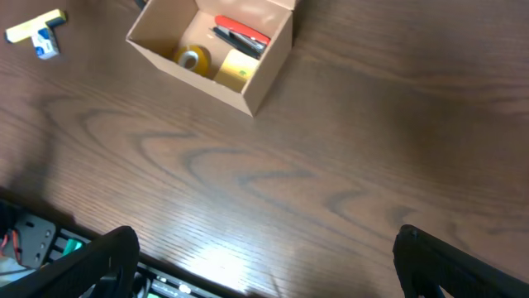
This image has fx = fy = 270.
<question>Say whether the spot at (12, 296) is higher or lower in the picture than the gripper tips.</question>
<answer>lower</answer>
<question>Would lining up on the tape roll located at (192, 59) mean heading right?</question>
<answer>no</answer>
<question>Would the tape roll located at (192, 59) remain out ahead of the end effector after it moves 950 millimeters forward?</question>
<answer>no</answer>
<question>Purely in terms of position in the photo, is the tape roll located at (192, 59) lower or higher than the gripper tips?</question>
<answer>higher</answer>
